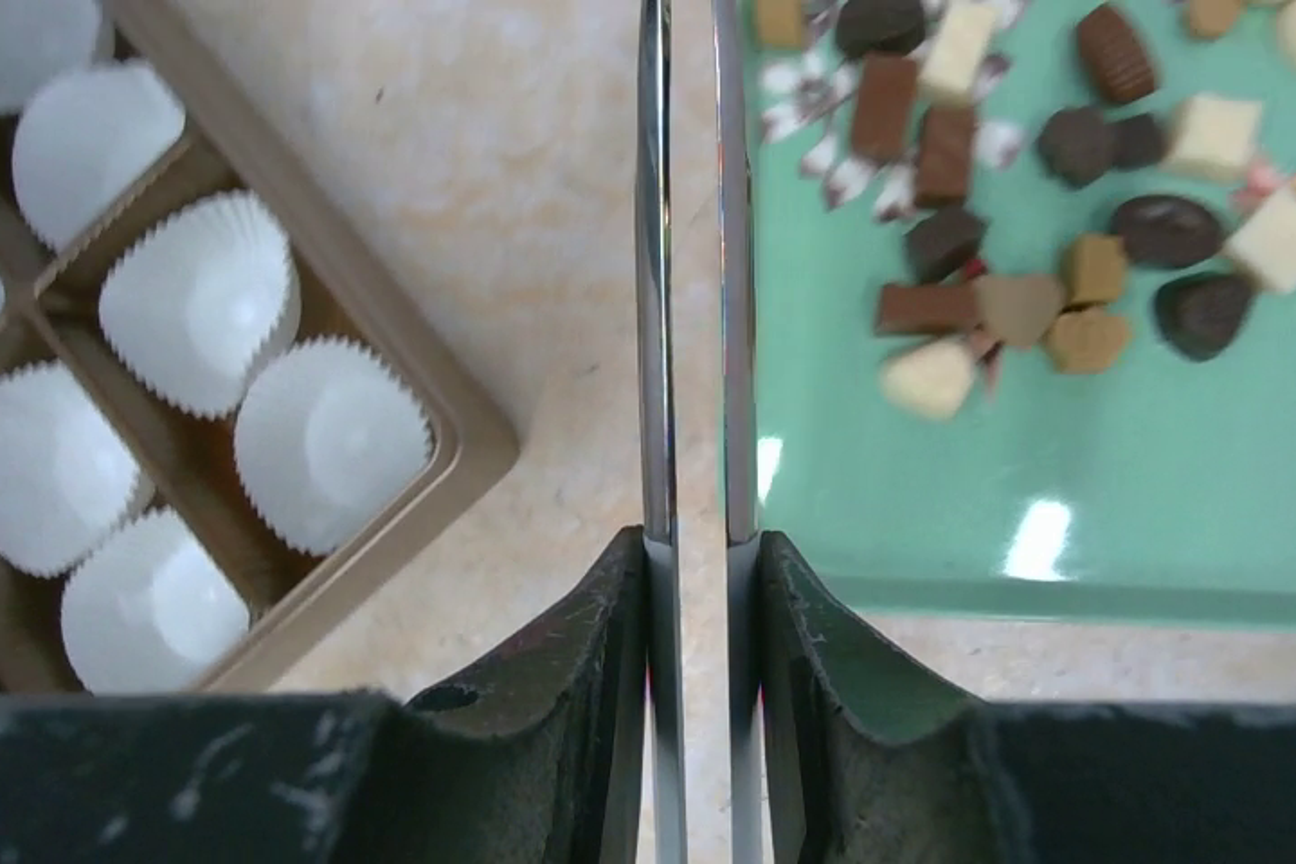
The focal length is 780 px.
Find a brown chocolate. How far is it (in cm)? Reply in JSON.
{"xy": [944, 166], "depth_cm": 27.8}
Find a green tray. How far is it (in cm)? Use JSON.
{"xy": [1246, 490], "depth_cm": 27.5}
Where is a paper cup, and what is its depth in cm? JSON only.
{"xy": [202, 288], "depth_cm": 30.8}
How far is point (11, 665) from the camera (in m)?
0.291
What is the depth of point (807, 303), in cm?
29.8
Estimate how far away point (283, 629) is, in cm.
27.0
